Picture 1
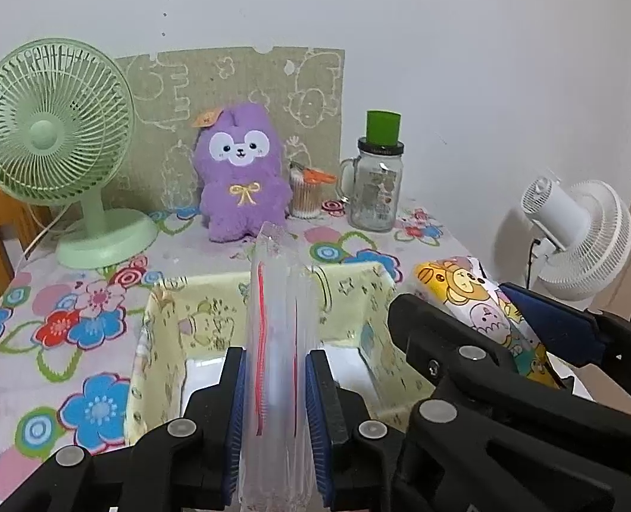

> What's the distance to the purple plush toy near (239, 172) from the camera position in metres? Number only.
0.518
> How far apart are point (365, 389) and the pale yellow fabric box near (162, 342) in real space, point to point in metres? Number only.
0.180
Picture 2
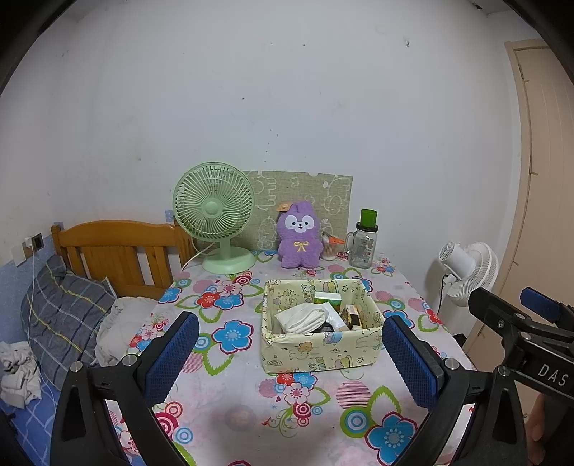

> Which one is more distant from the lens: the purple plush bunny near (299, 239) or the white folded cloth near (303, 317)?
purple plush bunny
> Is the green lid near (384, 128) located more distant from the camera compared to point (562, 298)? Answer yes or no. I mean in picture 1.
no
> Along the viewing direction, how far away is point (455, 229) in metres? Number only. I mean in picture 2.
0.820
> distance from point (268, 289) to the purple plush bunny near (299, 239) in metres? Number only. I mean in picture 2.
0.290
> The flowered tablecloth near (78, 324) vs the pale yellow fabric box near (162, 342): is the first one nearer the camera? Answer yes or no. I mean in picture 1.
no
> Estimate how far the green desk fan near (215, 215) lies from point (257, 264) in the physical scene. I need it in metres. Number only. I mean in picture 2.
0.237
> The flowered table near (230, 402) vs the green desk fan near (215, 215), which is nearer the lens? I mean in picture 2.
flowered table
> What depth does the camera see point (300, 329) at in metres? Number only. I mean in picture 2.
0.328
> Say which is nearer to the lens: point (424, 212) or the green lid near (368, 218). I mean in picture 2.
green lid near (368, 218)
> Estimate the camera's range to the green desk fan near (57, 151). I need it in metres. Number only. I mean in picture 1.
0.331
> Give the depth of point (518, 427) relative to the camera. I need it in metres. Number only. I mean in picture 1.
0.061
